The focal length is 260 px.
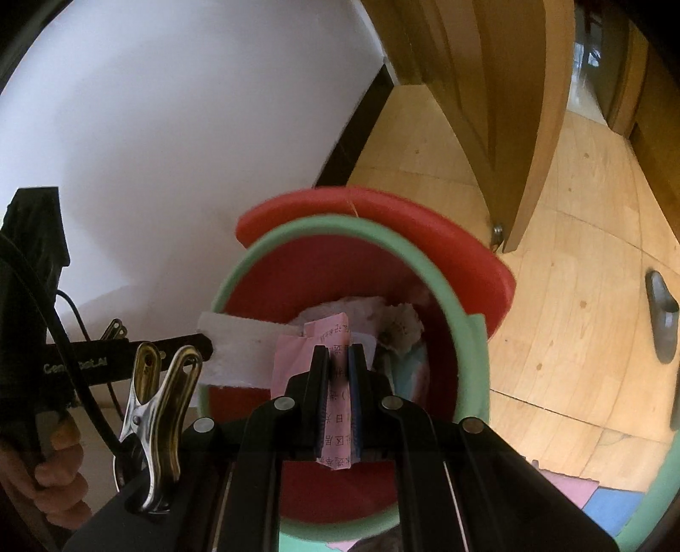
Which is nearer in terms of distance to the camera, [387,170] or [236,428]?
[236,428]

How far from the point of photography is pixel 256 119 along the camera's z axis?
47.9cm

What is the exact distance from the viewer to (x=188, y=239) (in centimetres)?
45.7

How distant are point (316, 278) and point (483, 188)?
0.573m

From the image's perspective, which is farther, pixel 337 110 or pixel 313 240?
pixel 337 110

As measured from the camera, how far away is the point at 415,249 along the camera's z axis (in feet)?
0.536

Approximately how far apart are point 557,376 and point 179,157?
0.937 metres

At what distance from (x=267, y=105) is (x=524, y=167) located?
0.538 metres

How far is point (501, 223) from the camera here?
50.8 centimetres

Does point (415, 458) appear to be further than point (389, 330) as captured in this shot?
No

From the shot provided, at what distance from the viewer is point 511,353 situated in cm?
50.9

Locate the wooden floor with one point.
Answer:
[573, 339]

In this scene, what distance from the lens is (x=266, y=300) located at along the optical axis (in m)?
0.274

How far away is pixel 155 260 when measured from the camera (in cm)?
40.7

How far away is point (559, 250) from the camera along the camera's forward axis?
493 mm

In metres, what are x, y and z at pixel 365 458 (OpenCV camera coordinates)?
(0.007, 0.051, 0.065)

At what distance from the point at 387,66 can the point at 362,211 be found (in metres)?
1.018

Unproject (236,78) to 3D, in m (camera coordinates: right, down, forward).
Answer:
(-0.219, -0.436, 0.388)
